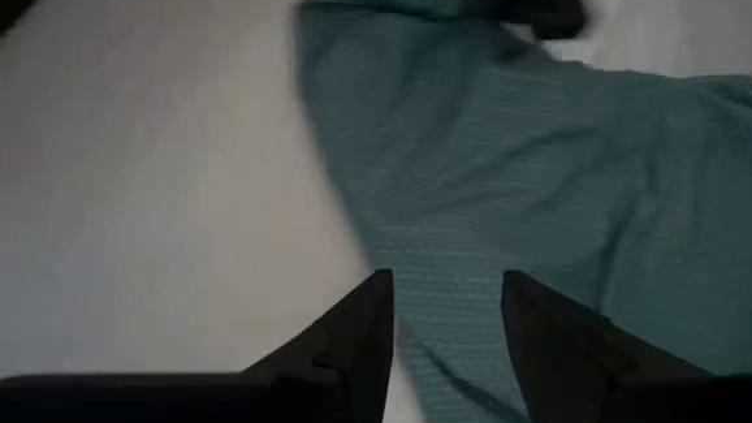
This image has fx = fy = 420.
(1) The gripper tips — how far from the teal cloth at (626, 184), in inches? Tell me briefly.
Solution: Distance from the fingertips to the teal cloth: 13.7 inches.
